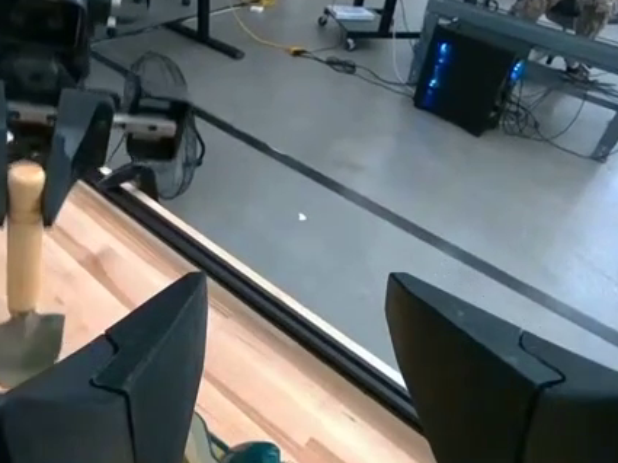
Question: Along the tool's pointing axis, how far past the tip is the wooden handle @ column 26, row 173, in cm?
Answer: roughly 12.7 cm

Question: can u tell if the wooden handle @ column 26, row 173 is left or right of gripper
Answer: left

